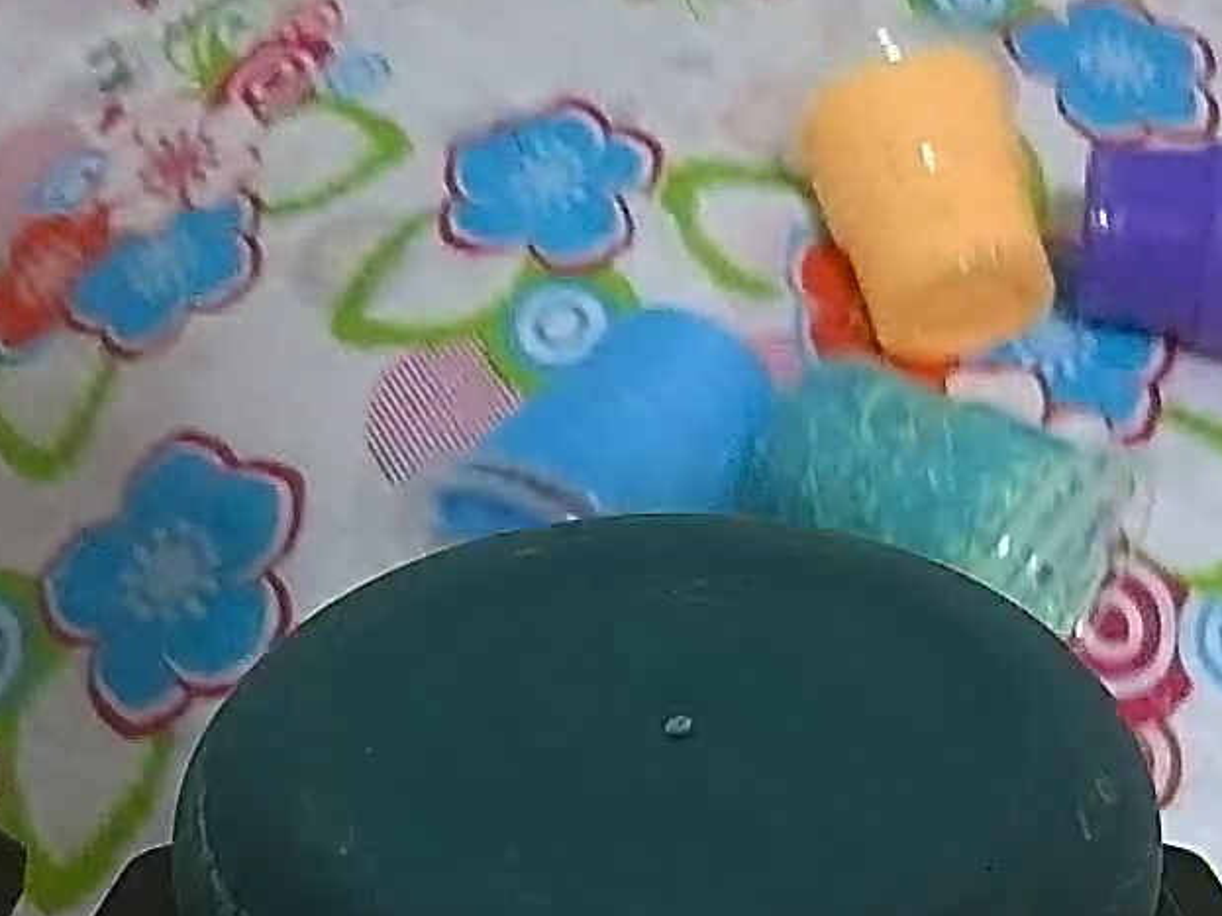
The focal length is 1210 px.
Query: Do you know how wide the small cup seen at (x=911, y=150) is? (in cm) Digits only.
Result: 6.0
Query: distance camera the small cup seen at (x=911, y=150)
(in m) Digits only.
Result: 0.331
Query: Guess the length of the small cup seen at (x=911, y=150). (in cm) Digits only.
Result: 9.0
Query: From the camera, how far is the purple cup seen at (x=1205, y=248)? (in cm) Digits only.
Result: 31.3
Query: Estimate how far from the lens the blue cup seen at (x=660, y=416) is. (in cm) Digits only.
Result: 28.3
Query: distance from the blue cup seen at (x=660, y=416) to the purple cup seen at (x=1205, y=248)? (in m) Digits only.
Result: 0.163
